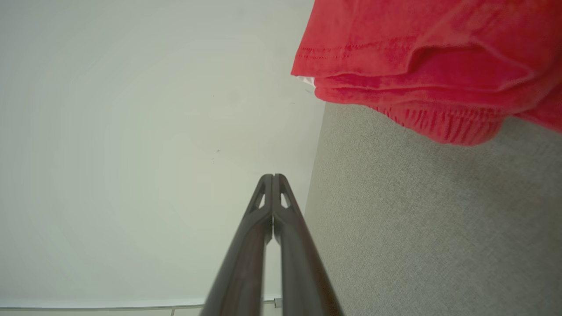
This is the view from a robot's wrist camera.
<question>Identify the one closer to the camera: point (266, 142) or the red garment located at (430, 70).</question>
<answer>The red garment located at (430, 70).</answer>
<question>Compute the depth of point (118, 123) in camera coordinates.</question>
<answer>0.522 m.</answer>
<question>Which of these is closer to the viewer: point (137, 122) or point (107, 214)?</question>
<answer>Point (137, 122).</answer>
